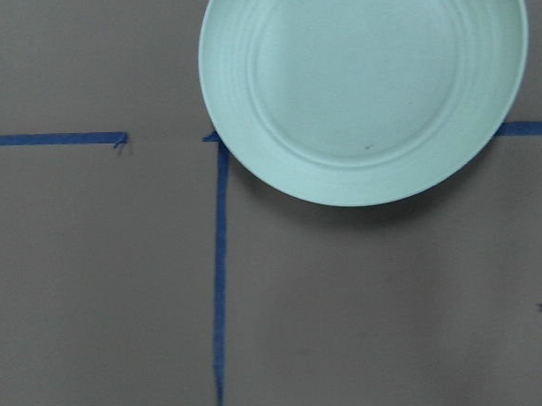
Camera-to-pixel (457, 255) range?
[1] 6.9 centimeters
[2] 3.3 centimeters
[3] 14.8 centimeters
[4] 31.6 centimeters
4
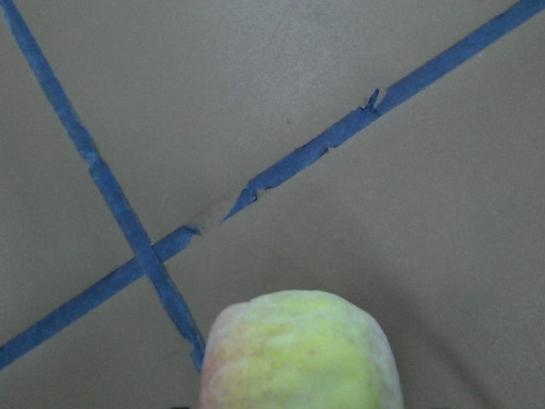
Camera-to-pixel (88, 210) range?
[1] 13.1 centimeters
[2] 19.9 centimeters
2
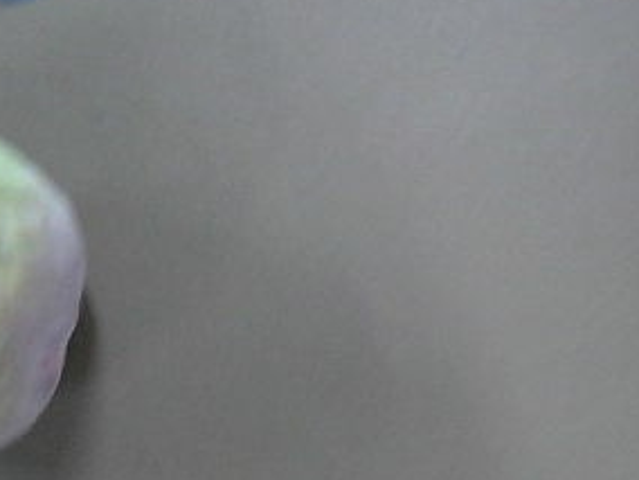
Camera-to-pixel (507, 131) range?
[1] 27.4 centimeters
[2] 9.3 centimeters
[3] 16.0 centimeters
1
